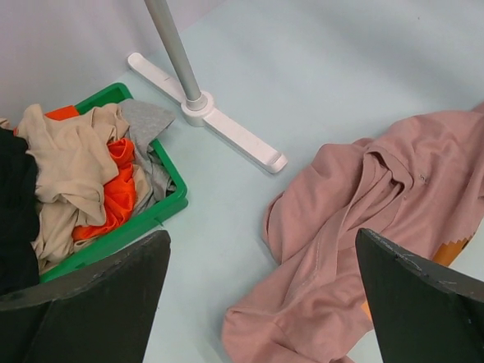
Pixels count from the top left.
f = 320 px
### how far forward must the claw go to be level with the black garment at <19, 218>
14.0 cm

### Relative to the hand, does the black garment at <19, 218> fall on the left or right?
Left

